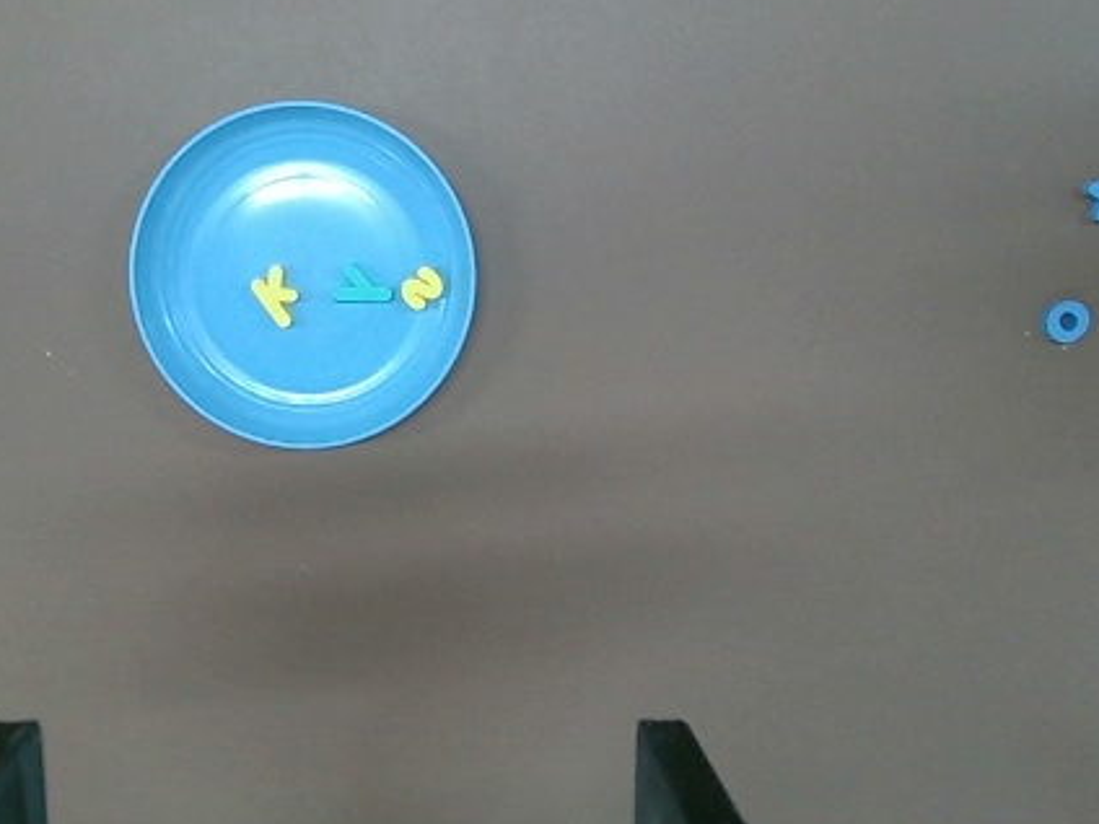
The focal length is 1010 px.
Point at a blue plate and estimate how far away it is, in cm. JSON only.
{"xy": [304, 247], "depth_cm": 58.6}
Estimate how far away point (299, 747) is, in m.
0.641
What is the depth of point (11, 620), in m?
0.632
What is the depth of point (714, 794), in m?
0.126
